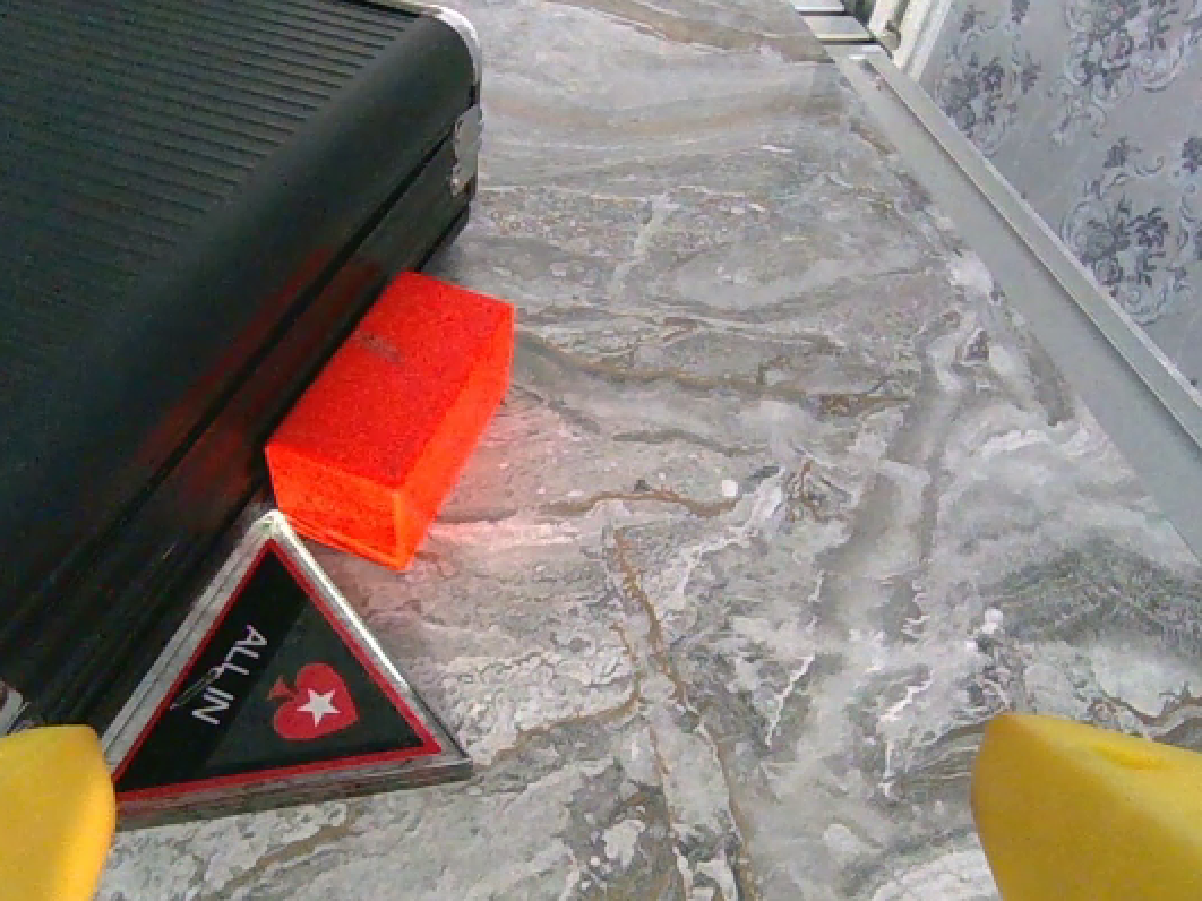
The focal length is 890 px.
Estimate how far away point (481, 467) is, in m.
0.21
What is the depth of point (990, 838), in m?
0.09
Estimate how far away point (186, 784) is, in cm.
15.2
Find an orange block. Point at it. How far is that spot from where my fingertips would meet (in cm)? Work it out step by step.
Where the fingertips would meet: pixel (545, 765), depth ~ 9.3 cm
Orange block: pixel (390, 417), depth ~ 17.7 cm
Ahead = object depth - fingertip depth = 17.7 - 9.3 = 8.4 cm
Right of the fingertips ~ -3.0 cm
Down from the fingertips ~ -3.8 cm
Distance = sqrt(ahead**2 + right**2 + down**2) = sqrt(8.4**2 + (-3.0)**2 + (-3.8)**2) = 9.7 cm
